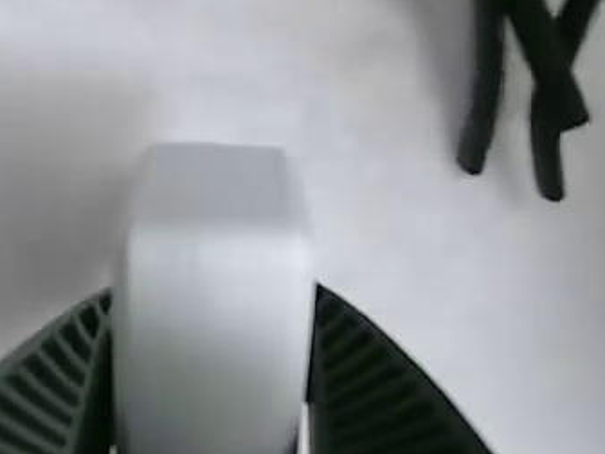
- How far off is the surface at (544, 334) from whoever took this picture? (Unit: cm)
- 16.7 cm.
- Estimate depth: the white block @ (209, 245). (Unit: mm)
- Looks like 96 mm.
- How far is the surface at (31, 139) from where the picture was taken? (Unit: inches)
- I'd estimate 5.0 in.
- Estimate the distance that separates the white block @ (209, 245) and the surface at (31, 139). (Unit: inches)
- 1.9 in
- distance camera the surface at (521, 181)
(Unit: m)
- 0.144 m from the camera.
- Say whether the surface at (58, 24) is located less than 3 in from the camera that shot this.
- Nope
